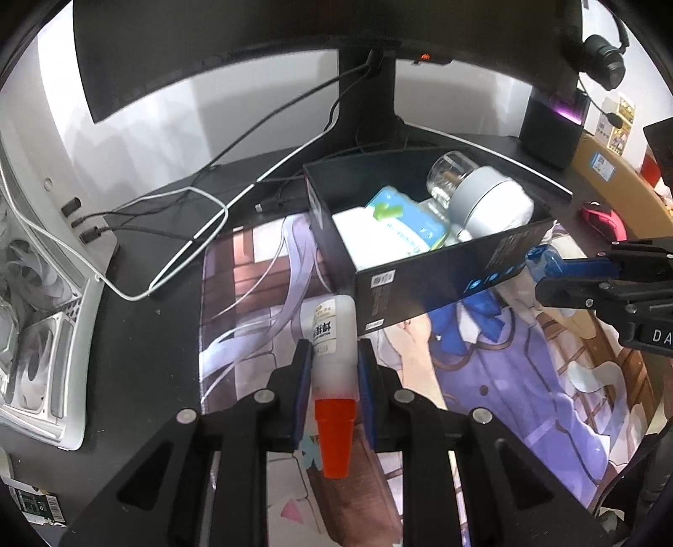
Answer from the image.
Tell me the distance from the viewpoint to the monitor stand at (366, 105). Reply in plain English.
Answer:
That's 0.325 m.
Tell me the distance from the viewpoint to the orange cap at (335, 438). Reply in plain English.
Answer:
That's 0.100 m.
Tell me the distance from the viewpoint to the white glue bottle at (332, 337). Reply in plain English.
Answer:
That's 0.114 m.
